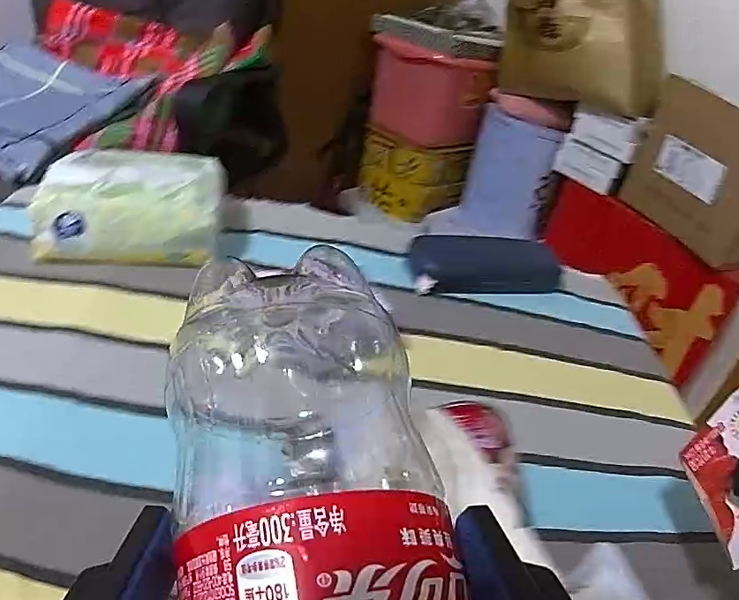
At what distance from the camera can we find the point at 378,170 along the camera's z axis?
1.15 m

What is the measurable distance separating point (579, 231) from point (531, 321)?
0.65 meters

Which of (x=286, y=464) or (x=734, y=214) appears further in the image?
(x=734, y=214)

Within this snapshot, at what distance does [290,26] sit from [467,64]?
1.100ft

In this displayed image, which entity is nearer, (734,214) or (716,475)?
(716,475)

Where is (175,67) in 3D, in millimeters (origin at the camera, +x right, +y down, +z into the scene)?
(-279, -357, 726)

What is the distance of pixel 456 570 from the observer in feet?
0.31

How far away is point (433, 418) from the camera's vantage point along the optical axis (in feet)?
0.69

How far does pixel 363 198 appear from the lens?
1.20 meters

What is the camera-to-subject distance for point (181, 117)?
1.933 feet

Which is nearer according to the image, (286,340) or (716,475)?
(286,340)

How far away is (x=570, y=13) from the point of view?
2.614ft

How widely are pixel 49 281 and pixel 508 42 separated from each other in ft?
3.08

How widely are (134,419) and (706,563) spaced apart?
335mm

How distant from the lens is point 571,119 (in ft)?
3.10

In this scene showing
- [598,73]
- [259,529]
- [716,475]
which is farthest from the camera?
[598,73]

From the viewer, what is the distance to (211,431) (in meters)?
0.11

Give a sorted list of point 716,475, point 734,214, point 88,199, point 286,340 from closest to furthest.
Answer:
point 286,340
point 716,475
point 88,199
point 734,214

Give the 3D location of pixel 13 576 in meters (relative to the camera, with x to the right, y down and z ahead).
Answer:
(-0.142, 0.107, 0.162)

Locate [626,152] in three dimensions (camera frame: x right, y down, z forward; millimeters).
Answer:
(453, -271, 861)

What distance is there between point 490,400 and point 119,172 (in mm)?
286

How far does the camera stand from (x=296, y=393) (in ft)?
0.36

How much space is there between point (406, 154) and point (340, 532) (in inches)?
41.85
